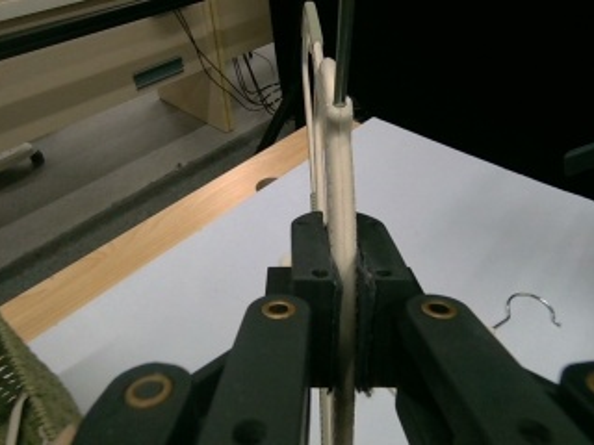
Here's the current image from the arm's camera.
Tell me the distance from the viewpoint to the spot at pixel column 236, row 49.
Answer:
169.7 centimeters
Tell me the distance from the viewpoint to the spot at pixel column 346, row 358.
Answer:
8.8 centimeters
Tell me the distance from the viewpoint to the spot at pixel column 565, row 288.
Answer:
45.4 centimeters
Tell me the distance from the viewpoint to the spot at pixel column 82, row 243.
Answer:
139.1 centimeters
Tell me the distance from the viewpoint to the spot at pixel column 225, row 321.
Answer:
43.5 centimeters
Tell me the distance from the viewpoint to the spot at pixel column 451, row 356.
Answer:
6.1 centimeters
